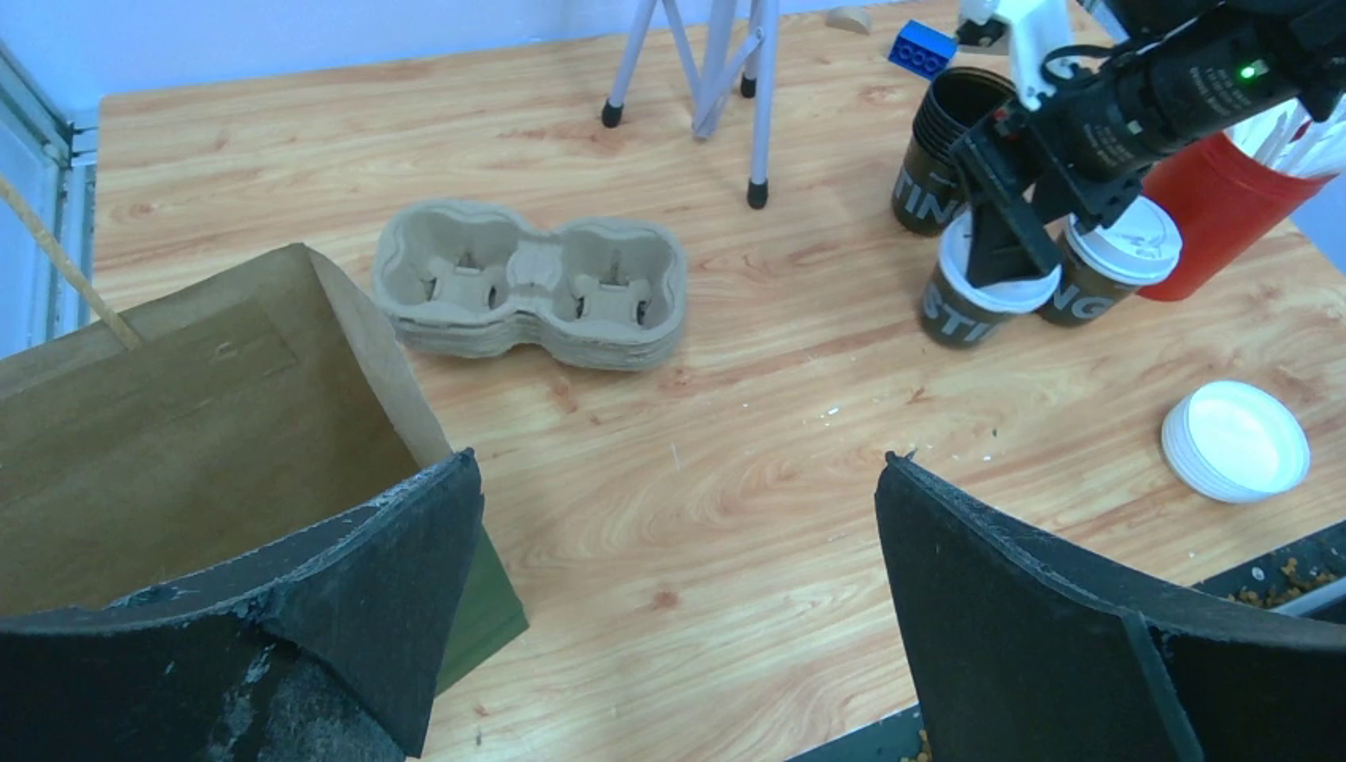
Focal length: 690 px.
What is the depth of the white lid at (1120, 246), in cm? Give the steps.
Real span ≈ 8.4 cm
Edges: (1081, 257), (1180, 231)
Span in the image = √((1180 - 1081)² + (257 - 231)²) = 102 px
Depth = focal length × real span / span in the image = 690 × 8.4 / 102 = 56.8 cm
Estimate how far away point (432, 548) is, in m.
0.118
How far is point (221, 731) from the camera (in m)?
0.065
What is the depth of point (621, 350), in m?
0.471
